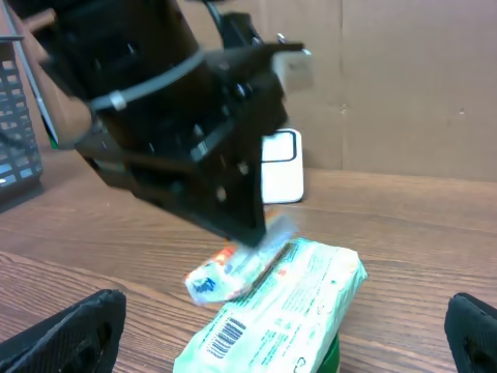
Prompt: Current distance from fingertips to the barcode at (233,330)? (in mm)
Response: The barcode at (233,330) lies roughly 108 mm from the fingertips.

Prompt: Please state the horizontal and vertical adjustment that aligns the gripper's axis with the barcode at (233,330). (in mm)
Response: Aligning the claw with the barcode at (233,330) in the gripper's own frame takes 30 mm to the left and 81 mm down.

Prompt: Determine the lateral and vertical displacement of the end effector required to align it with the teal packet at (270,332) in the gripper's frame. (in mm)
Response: To line the gripper up with the teal packet at (270,332) in its own frame, it should move 9 mm to the left and 80 mm down.

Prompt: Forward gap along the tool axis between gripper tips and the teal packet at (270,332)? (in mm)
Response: Along the gripper's pointing direction, the teal packet at (270,332) lies ahead of the fingertips by 64 mm.

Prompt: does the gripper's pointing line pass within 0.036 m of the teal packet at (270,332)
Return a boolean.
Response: False

